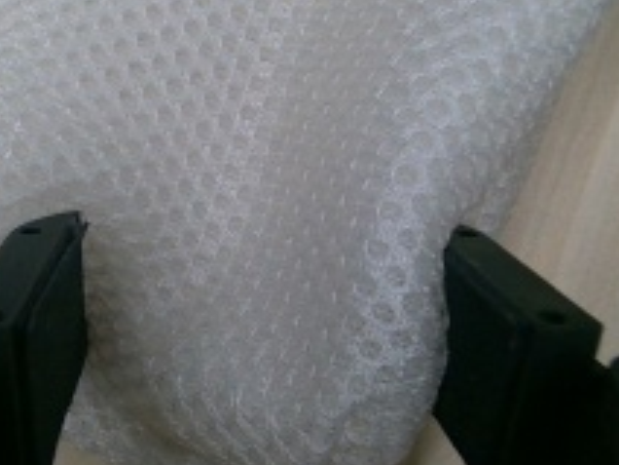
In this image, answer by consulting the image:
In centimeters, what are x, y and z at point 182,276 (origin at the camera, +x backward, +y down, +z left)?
(-9.9, 0.7, 2.0)

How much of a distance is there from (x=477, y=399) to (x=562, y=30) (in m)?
0.060

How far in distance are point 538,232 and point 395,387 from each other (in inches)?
2.06

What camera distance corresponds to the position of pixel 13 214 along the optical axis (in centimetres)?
9.9

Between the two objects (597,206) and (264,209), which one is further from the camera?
(597,206)

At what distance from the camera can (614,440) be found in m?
0.069

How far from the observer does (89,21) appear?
12.0cm

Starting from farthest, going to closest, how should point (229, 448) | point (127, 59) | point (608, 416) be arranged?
1. point (127, 59)
2. point (229, 448)
3. point (608, 416)

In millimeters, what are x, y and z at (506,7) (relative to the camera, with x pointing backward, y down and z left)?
(-104, -34, -29)

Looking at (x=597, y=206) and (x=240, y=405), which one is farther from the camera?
(x=597, y=206)

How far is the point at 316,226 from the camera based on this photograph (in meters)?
0.098

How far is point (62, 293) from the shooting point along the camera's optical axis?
0.267 feet

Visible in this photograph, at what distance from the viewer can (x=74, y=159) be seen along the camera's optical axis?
4.03 inches

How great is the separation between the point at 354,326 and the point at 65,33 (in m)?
0.080

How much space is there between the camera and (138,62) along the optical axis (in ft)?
0.384

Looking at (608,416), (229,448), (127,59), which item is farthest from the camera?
(127,59)

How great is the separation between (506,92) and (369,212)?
0.029m

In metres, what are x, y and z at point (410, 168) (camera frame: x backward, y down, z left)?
(-0.097, -0.009, -0.014)

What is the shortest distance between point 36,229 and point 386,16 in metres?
0.065

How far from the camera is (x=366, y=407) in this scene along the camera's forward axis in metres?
0.089

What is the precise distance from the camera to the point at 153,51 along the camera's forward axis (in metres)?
0.119

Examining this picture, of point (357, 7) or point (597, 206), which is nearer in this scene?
point (357, 7)
